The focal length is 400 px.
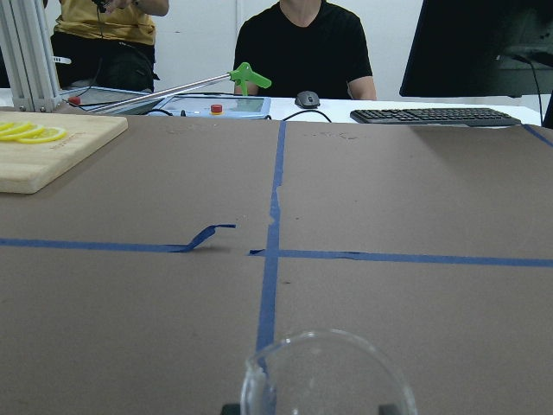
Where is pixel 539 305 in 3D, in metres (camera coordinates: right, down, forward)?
(0.176, 0.067, 0.268)

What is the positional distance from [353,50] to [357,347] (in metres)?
1.336

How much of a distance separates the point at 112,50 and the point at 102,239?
1462 mm

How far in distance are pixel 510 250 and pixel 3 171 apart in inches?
18.66

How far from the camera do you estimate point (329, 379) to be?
203 millimetres

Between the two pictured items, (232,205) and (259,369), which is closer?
(259,369)

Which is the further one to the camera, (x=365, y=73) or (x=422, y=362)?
(x=365, y=73)

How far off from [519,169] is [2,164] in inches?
23.38

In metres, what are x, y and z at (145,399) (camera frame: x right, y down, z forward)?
(-0.064, 0.094, 0.195)

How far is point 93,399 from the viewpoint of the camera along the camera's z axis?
0.194m

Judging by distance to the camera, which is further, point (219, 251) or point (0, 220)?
point (0, 220)

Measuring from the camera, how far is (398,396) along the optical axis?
0.198m

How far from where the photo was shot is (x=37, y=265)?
0.289 meters

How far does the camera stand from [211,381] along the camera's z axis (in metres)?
0.206

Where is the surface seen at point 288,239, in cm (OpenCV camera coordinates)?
(0.9, 2.7, 33.3)

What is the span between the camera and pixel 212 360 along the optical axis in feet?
0.716

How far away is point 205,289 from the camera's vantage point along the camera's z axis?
272 mm

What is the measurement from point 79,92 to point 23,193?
35.22 inches

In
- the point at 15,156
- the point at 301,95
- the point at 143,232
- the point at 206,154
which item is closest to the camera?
the point at 143,232

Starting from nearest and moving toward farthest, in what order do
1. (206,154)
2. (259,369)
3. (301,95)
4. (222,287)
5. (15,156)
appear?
(259,369)
(222,287)
(15,156)
(206,154)
(301,95)

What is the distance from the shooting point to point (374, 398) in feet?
0.638

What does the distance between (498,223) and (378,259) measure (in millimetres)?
142

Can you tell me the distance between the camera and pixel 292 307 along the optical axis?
259mm
